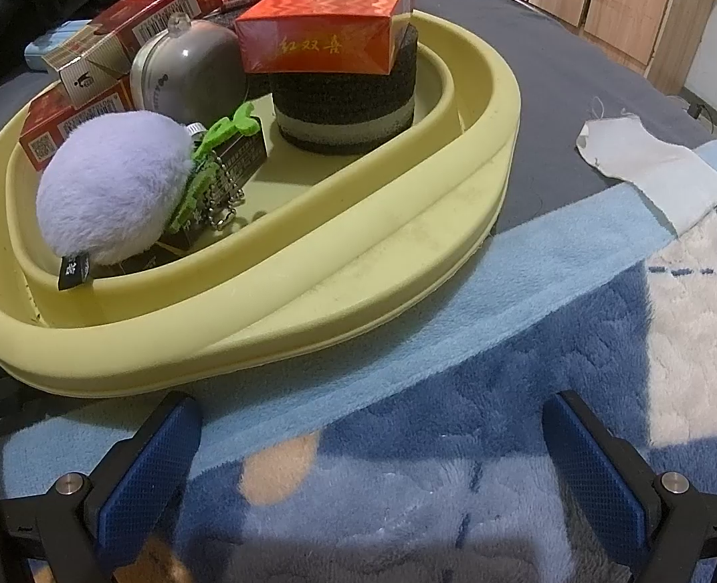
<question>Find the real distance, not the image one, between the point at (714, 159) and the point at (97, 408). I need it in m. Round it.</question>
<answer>about 0.30 metres</answer>
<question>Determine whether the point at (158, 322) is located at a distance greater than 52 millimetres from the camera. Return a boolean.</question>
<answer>true</answer>
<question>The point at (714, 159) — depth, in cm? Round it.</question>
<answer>about 16 centimetres</answer>
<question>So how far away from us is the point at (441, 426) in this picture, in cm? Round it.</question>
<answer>about 12 centimetres</answer>
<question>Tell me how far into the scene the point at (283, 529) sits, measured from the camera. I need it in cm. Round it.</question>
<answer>about 10 centimetres</answer>
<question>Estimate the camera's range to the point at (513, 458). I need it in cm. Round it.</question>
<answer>about 11 centimetres</answer>
